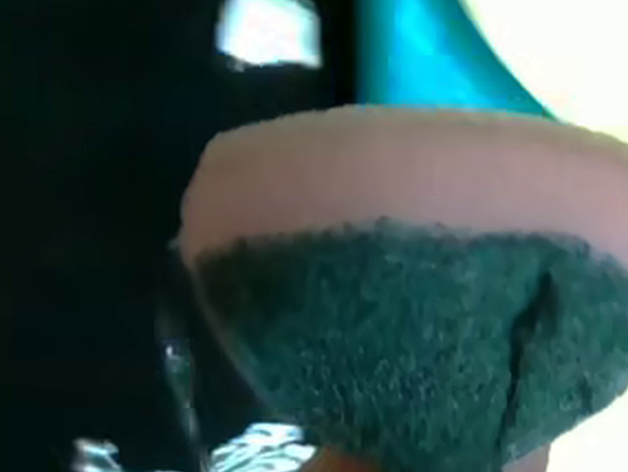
**From this vantage point, how far off is the pink sponge at <439, 329>?**
It's 7 centimetres away.

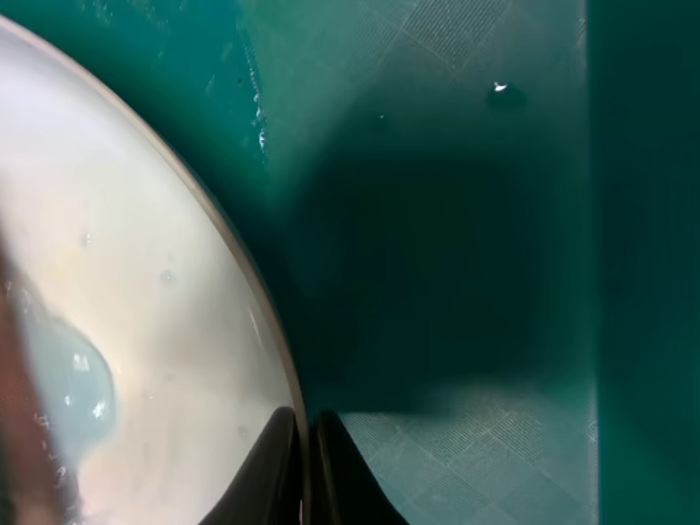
**From this vantage point, how far off is the point at <591, 82>?**
It's 8 centimetres away.

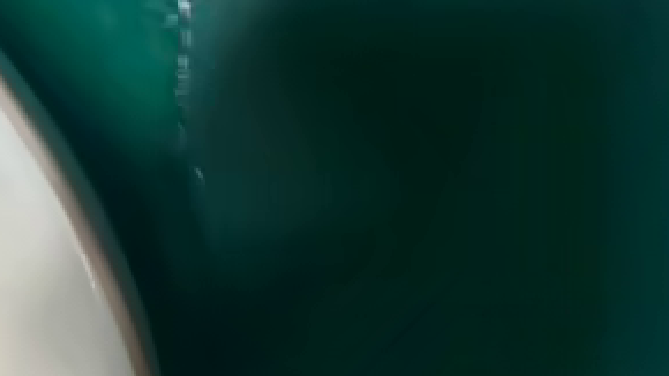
**From this vantage point, how far off is the point at <321, 372>?**
It's 10 centimetres away.

